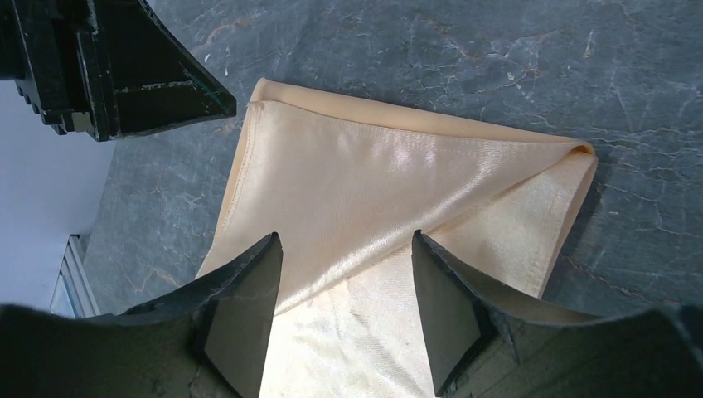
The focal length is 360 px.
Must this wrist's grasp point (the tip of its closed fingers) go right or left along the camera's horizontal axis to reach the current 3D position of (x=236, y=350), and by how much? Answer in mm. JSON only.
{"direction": "left", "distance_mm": 27}

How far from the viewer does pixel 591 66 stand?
156 millimetres

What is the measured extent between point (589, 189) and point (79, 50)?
22.7 centimetres

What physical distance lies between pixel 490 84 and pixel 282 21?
19.4cm

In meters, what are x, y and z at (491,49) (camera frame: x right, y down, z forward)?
(0.073, -0.078, 0.185)

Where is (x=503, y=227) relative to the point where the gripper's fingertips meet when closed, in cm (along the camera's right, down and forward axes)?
(7.6, -0.4, 2.3)

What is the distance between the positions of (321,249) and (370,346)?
7.1 centimetres

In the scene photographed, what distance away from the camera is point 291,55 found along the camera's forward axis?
0.939ft

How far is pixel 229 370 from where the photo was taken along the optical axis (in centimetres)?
8.5

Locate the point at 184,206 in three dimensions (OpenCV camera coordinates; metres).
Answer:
(-0.172, 0.007, 0.373)

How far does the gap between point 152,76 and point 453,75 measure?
0.161 meters

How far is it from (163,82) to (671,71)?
0.765 feet

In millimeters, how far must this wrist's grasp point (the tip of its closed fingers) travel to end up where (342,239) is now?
87

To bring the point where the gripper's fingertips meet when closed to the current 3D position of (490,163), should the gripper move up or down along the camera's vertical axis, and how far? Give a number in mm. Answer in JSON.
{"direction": "up", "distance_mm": 35}

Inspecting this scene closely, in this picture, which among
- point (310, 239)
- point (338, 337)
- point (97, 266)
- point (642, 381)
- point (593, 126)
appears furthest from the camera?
point (97, 266)

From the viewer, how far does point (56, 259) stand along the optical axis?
0.624 metres

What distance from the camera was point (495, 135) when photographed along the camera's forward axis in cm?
17.8

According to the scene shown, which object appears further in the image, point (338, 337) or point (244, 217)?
point (244, 217)

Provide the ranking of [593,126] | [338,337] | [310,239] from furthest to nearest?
[310,239]
[338,337]
[593,126]

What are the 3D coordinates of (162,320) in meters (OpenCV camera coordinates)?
(-0.032, 0.020, 0.060)

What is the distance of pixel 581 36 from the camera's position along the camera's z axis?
160 millimetres

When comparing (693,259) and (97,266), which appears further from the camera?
(97,266)

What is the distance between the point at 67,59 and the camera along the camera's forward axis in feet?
0.518

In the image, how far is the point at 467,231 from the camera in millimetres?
184

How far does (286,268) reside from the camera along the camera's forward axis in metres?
0.267

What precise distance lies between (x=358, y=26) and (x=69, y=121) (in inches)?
7.00

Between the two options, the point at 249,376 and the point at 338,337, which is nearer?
the point at 249,376
